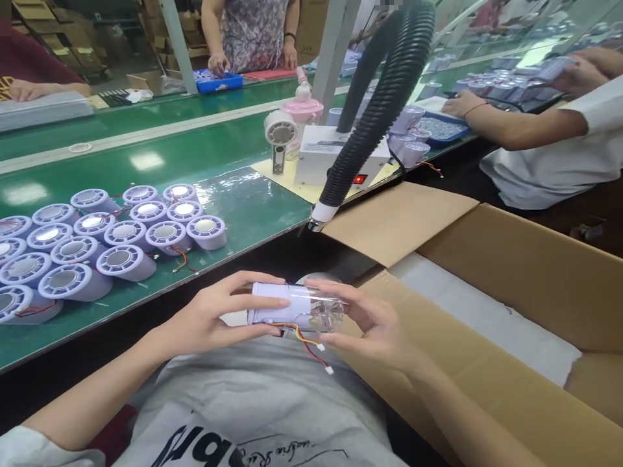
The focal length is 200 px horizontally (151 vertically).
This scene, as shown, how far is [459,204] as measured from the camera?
558 mm

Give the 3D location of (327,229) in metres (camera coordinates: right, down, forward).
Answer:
(0.030, -0.009, 0.446)

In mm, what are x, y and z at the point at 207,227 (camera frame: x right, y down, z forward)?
(-155, -12, 279)

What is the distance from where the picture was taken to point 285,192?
0.436 meters

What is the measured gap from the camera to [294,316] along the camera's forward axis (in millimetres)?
191

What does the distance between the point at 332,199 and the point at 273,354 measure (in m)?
0.386

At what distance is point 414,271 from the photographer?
74.1 centimetres

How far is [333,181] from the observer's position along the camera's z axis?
23.9cm

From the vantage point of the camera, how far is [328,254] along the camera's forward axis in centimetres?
124.9

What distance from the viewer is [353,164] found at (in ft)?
0.731

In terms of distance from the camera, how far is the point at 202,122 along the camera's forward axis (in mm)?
628

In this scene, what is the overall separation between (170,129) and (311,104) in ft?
1.567

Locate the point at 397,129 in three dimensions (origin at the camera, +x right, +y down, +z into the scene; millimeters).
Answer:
(192, -326, 550)

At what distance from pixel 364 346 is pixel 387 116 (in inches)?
10.51

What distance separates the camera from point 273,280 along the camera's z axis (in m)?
0.211
